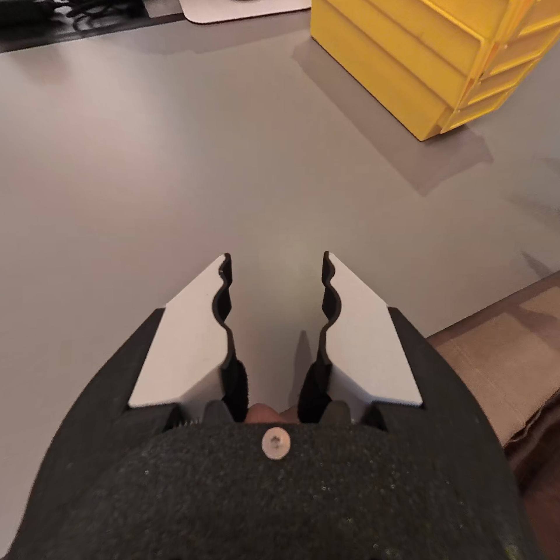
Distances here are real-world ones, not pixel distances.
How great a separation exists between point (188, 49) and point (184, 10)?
101mm

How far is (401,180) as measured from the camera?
0.897 feet

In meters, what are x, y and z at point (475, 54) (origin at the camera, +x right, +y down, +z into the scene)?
(0.171, -0.197, 0.205)

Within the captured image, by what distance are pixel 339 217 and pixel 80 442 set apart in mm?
250

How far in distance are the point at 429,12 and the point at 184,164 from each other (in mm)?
280

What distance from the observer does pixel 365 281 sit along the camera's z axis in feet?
0.746

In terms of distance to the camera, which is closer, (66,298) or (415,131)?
(66,298)

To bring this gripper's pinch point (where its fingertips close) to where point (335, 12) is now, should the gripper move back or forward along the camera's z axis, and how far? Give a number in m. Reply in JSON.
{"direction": "forward", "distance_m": 0.155}

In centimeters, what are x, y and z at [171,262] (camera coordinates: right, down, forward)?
(-10.5, -1.7, 22.9)

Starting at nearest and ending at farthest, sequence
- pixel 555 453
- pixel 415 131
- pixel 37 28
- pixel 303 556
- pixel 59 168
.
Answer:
pixel 303 556 → pixel 555 453 → pixel 59 168 → pixel 415 131 → pixel 37 28

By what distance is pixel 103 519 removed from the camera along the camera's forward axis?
0.040m

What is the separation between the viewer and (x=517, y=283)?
230 millimetres

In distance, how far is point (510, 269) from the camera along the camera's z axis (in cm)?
23.6

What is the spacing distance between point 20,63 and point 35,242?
1.011 ft

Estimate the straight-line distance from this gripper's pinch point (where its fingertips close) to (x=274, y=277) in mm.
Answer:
75

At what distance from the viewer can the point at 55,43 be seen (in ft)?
1.141

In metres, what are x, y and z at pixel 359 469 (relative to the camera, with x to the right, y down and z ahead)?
(0.016, 0.037, 0.046)

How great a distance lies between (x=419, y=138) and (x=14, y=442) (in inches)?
19.24

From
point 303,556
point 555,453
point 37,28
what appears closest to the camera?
point 303,556

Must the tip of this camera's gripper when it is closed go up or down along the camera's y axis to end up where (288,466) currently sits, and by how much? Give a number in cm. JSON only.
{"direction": "down", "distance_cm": 5.1}

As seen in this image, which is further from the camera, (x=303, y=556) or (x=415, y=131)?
(x=415, y=131)

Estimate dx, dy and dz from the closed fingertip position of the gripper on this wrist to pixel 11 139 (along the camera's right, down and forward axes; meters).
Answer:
(-0.318, -0.151, 0.125)

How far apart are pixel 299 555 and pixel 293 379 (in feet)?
0.534

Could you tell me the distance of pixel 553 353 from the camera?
22.6cm

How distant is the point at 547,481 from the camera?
19.2 centimetres

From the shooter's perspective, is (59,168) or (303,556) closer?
(303,556)

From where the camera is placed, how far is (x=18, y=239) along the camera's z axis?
0.761 ft
